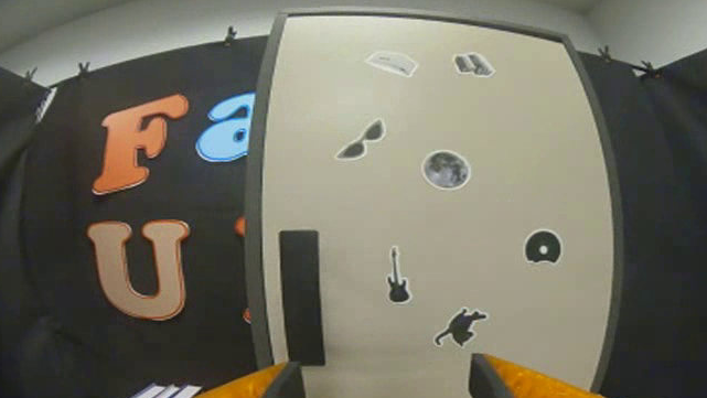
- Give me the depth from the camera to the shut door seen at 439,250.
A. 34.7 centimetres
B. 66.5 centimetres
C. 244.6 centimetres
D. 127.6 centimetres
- A.
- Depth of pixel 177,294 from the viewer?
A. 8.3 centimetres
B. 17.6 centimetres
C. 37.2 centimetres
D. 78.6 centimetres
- D.
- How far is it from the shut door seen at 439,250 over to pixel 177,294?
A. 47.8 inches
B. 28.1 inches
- B.
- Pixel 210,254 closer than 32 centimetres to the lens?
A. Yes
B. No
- B.
